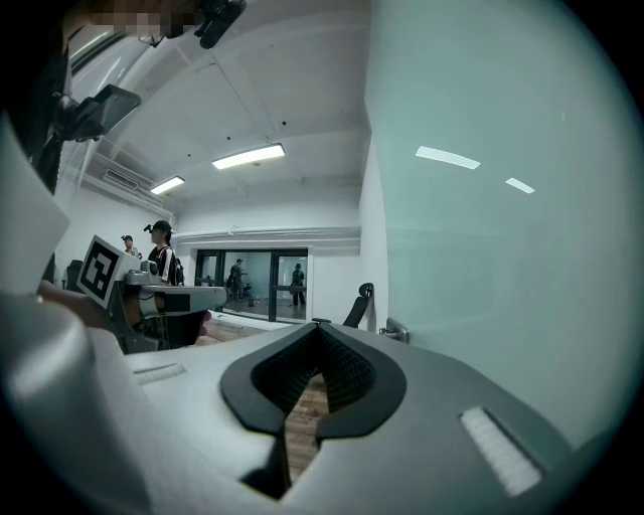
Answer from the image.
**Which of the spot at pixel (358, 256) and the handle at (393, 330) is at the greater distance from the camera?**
The spot at pixel (358, 256)

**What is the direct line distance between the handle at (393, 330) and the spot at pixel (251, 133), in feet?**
Approximately 10.1 feet

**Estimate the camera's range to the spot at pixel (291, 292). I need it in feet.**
Approximately 10.3 feet

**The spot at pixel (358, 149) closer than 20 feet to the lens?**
Yes

